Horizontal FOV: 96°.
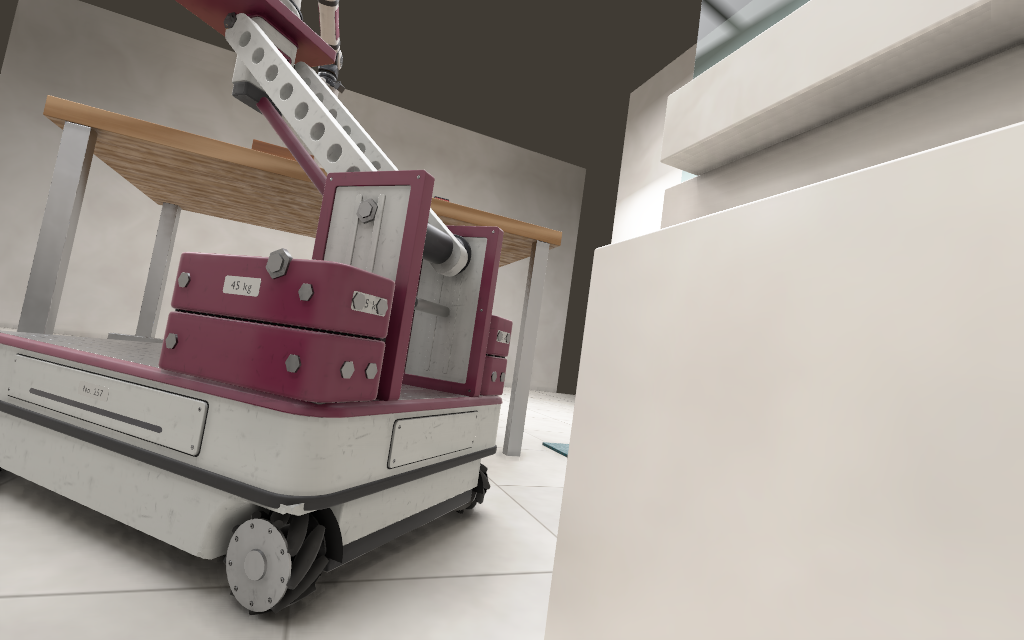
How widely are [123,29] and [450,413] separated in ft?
16.933

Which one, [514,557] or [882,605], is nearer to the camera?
[882,605]

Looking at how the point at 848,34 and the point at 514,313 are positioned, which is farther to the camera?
the point at 514,313

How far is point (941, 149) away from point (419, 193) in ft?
1.833

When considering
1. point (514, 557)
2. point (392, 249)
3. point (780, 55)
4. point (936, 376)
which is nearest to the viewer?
point (936, 376)

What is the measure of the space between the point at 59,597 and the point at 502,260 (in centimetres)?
166.8

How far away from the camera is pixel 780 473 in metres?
0.209

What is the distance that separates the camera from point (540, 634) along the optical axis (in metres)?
0.554

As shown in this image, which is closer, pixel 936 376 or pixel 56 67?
pixel 936 376

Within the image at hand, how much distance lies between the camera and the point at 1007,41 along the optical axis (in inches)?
8.68

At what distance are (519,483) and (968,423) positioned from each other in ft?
3.742

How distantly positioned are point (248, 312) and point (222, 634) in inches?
13.33

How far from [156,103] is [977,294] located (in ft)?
17.452

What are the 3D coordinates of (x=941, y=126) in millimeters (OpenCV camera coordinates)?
(224, -101, 243)

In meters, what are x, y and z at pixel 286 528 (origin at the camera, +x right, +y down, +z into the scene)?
(-0.265, 0.245, 0.548)

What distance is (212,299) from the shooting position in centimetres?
58.0

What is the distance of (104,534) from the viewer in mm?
642

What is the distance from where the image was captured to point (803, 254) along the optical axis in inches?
8.51

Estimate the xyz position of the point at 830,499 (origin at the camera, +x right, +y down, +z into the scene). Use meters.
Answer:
(0.129, 0.072, 0.188)

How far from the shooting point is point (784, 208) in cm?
23.0

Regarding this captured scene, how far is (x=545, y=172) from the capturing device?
5.400 meters

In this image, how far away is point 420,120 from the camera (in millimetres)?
4854

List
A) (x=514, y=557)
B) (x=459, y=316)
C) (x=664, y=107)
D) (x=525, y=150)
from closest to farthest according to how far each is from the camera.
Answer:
(x=514, y=557) < (x=459, y=316) < (x=664, y=107) < (x=525, y=150)
